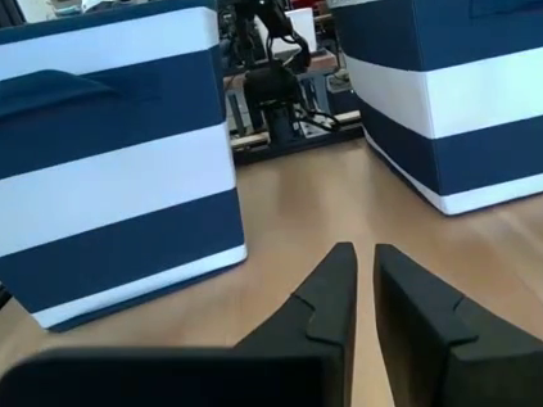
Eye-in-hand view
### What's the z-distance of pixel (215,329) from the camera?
The depth is 38.6 centimeters.

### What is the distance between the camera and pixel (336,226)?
I'd say 49.0 centimeters.

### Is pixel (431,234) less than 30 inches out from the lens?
yes

